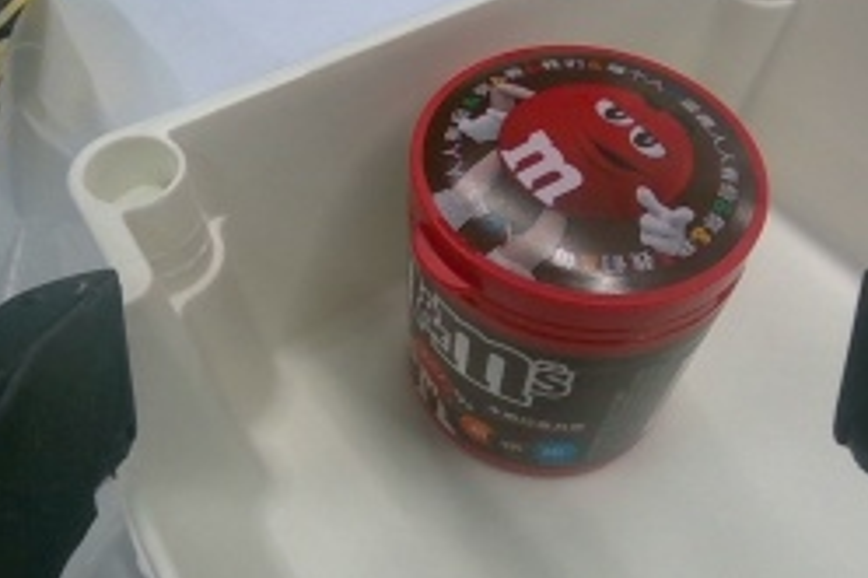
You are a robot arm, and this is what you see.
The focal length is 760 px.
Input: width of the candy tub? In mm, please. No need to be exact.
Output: I'd say 54 millimeters.
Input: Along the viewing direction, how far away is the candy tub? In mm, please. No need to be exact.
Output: I'd estimate 123 millimeters.
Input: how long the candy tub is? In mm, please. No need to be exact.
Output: I'd guess 90 millimeters.
